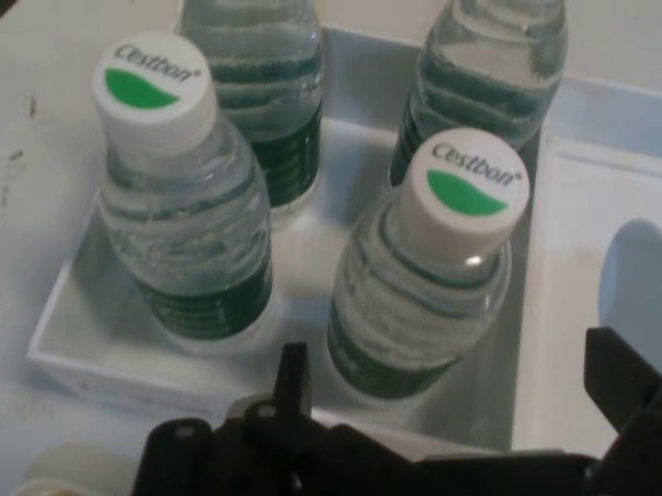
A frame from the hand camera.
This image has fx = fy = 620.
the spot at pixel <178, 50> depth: 0.173 meters.
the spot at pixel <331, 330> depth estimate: 0.265 meters.
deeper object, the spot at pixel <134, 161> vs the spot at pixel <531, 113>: The spot at pixel <531, 113>.
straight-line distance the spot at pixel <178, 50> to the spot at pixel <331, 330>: 0.135 meters.
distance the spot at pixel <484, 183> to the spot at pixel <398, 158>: 0.159 meters.
